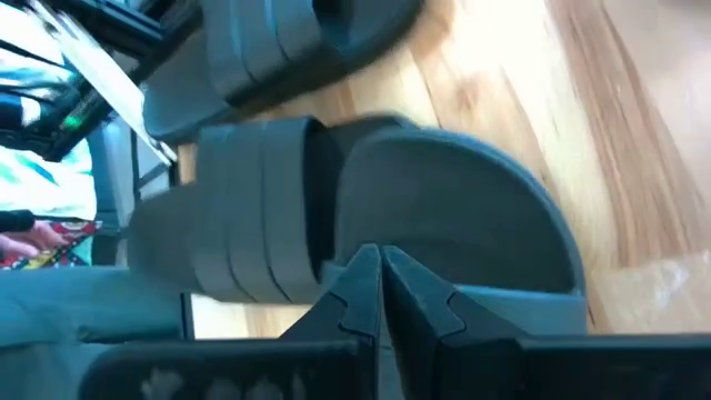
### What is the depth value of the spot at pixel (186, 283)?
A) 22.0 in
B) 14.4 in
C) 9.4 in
C

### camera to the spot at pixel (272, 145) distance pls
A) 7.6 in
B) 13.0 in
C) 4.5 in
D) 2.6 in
A

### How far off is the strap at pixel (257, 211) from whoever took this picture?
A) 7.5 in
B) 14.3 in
A

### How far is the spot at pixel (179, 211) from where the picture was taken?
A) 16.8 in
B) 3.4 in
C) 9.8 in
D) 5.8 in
C

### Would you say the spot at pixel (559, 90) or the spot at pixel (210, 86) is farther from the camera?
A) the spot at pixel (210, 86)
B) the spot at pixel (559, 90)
A

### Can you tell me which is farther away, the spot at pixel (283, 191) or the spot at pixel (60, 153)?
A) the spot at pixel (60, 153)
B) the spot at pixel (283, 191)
A

